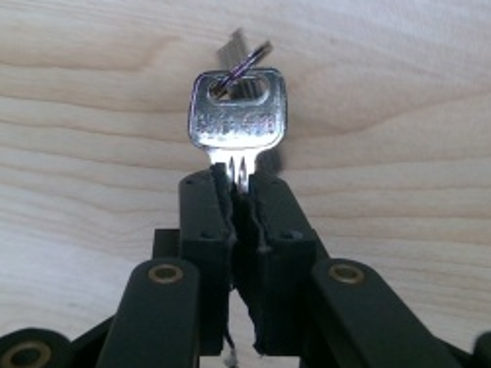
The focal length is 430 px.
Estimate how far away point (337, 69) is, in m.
0.14
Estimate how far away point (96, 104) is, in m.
0.15
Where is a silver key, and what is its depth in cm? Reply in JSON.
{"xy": [237, 128], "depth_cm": 10.6}
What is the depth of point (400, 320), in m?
0.06
